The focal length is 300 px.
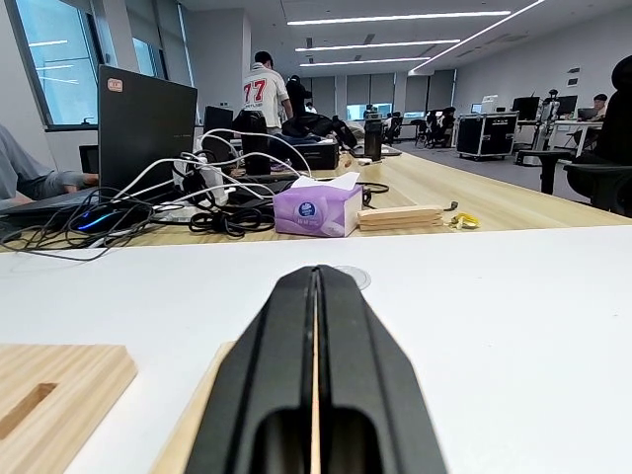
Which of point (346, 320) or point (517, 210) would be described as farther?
point (517, 210)

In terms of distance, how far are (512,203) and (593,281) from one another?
1.094 feet

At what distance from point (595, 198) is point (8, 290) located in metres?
1.84

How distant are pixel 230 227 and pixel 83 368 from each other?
1.096ft

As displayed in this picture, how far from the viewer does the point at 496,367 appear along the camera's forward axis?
19.7cm

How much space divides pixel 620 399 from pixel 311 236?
36.7 centimetres

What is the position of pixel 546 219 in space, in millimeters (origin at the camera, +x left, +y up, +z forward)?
(-371, 55, 483)

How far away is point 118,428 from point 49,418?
0.113 feet

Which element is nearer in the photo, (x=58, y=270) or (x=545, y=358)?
(x=545, y=358)

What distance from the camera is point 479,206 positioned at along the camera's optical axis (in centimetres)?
57.9

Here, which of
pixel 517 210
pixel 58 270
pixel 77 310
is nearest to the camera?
pixel 77 310

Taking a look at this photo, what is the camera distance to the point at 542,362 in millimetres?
199

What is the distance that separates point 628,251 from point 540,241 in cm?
9.0

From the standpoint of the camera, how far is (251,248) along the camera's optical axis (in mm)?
404

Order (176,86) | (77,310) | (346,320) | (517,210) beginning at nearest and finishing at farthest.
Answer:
1. (346,320)
2. (77,310)
3. (517,210)
4. (176,86)

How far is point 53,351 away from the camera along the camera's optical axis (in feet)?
0.63

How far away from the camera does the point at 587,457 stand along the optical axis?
0.14 metres

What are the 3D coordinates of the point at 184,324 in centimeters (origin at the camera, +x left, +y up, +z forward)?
(11.2, -6.0, 25.5)

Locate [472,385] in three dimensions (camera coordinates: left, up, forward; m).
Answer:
(-0.096, -0.081, 0.185)

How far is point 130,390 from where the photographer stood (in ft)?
0.63

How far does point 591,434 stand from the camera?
151mm

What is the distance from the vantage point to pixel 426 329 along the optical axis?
23.7 centimetres

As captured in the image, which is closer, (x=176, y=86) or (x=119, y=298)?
(x=119, y=298)
